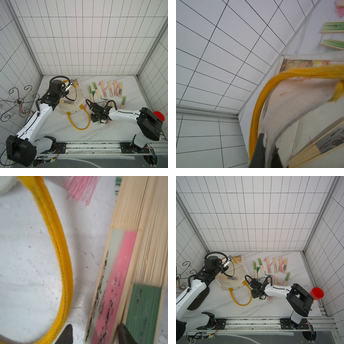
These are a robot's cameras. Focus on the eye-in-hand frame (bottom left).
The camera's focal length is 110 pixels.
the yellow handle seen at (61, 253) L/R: left
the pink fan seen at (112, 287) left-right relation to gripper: right
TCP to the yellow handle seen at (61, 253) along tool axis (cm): 2.9
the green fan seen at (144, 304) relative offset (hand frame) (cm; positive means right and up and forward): (3.8, 2.1, 0.6)
